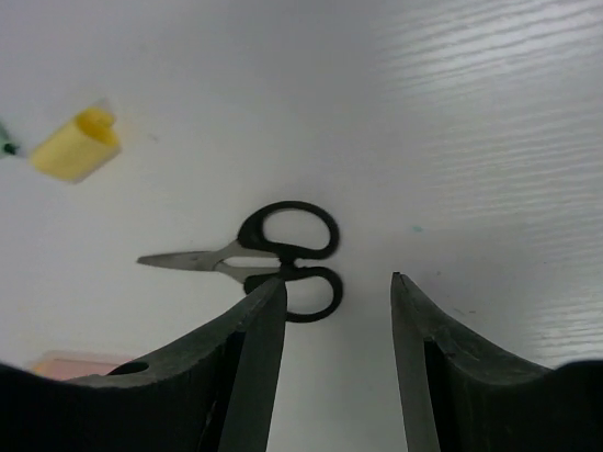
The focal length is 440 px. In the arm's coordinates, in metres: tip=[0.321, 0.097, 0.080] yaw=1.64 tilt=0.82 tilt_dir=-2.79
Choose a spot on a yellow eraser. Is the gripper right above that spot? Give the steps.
Yellow eraser: at (83, 144)
Where the gripper would land: (375, 260)
Error right in the picture ≈ -0.141 m
Error up in the picture ≈ 0.057 m
Picture right, in the arm's axes = (cos(yaw), sin(yaw)) = (cos(1.64), sin(1.64)) = (-0.069, 0.998)
Picture up, in the arm's axes = (-sin(yaw), cos(yaw)) = (-0.998, -0.069)
Move = error right · picture right + error up · picture up = -0.141 · (-0.069, 0.998) + 0.057 · (-0.998, -0.069) = (-0.047, -0.145) m
New position = tip + move = (0.321, 0.097) + (-0.047, -0.145) = (0.274, -0.048) m
Distance to move = √((-0.047)² + (-0.145)²) = 0.152 m
Lined up (within 0.02 m)? 0.152 ≥ 0.02, so no
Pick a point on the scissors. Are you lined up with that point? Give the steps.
Scissors: at (252, 244)
Where the gripper would land: (375, 260)
Error right in the picture ≈ -0.061 m
Error up in the picture ≈ 0.007 m
Picture right, in the arm's axes = (cos(yaw), sin(yaw)) = (cos(1.64), sin(1.64)) = (-0.069, 0.998)
Picture up, in the arm's axes = (-sin(yaw), cos(yaw)) = (-0.998, -0.069)
Move = error right · picture right + error up · picture up = -0.061 · (-0.069, 0.998) + 0.007 · (-0.998, -0.069) = (-0.003, -0.061) m
New position = tip + move = (0.321, 0.097) + (-0.003, -0.061) = (0.318, 0.036) m
Distance to move = √((-0.003)² + (-0.061)²) = 0.061 m
Lined up (within 0.02 m)? 0.061 ≥ 0.02, so no
